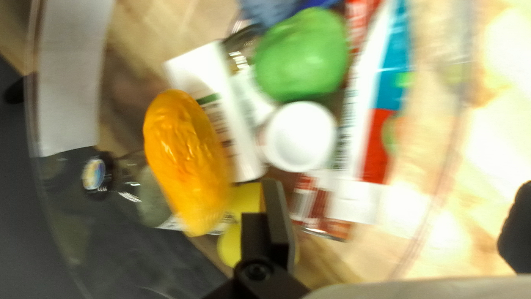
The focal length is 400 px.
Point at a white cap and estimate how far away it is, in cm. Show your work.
Pixel: (297, 135)
Edge pixels: (262, 126), (333, 145)
Span in the image = sqrt((333 - 262)**2 + (145 - 126)**2) = 73 px
Real span ~ 5.1 cm
Depth = focal length * real span / span in the image = 400 * 5.1 / 73 = 27.9 cm
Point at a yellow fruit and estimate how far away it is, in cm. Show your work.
Pixel: (183, 148)
Edge pixels: (156, 177), (220, 144)
Span in the image = sqrt((220 - 156)**2 + (177 - 144)**2) = 72 px
Real span ~ 5.7 cm
Depth = focal length * real span / span in the image = 400 * 5.7 / 72 = 31.7 cm
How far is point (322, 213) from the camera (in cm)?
29.4
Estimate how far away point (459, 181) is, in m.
0.41
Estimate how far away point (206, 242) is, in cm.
40.9
